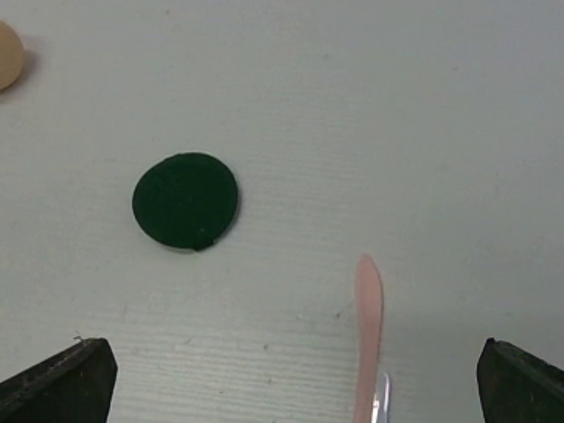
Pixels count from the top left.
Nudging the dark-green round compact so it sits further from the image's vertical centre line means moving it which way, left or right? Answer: left
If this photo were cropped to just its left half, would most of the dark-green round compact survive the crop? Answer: yes
